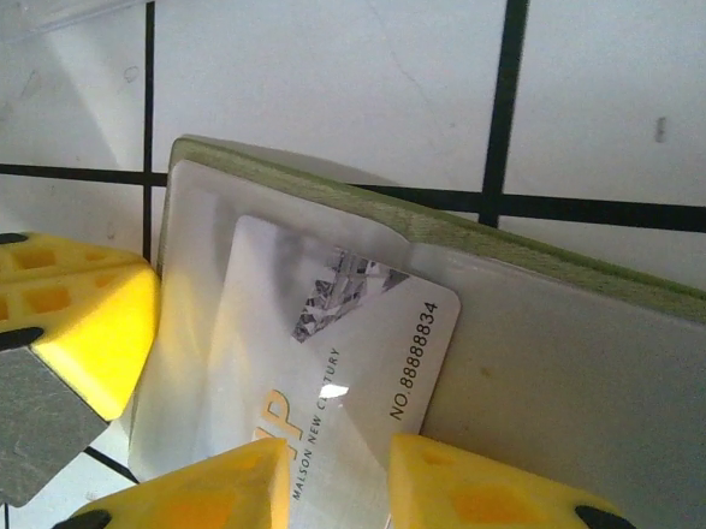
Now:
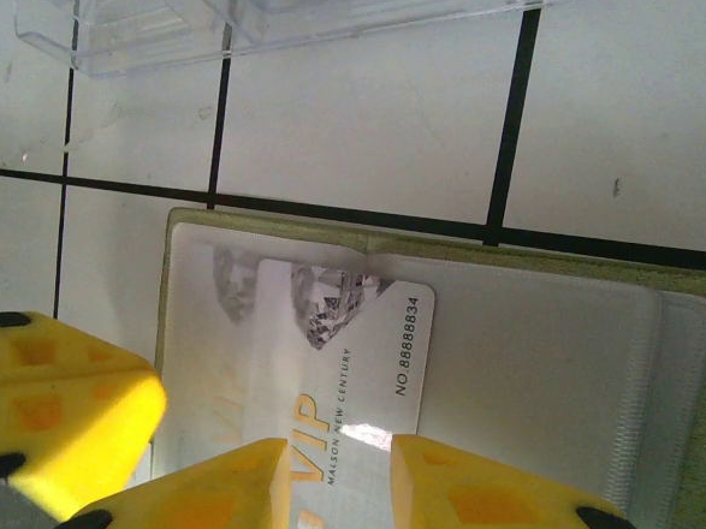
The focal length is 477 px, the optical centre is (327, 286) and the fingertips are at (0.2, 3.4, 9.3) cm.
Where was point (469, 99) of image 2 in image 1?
[452, 25]
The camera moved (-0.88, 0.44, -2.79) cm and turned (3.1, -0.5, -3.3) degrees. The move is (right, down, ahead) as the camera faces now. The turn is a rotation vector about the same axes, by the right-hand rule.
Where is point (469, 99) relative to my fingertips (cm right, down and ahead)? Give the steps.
Same point in image 1: (452, 25)
Lens distortion: small
With the camera's turn undone = (452, 25) rotated by (-3.1, 0.5, 3.3) degrees = (467, 64)
Disparity in y = 64 − 99 = -35 px
Pixels from centre = 64 − 286 = -222 px
Depth = (focal length × move down − pixels from centre × move ahead) ÷ disparity = (477 × 0.44 − (-222) × (-2.79)) ÷ (-35) = (209.88 − 619.38) ÷ (-35) = -409.5 ÷ (-35) = 11.7 cm
Right of the camera = (x − centre x) × depth ÷ focal length = (469 − 327) × 11.7 ÷ 477 = 3.5 cm
Down from the camera = (y − centre y) × depth ÷ focal length = (99 − 286) × 11.7 ÷ 477 = -4.6 cm
Offset = (right, down, depth) − fingertips = (3.5, -4.6, 11.7) − (0.2, 3.4, 9.3) = (3.3, -8.0, 2.4) cm
Between the fingers? no
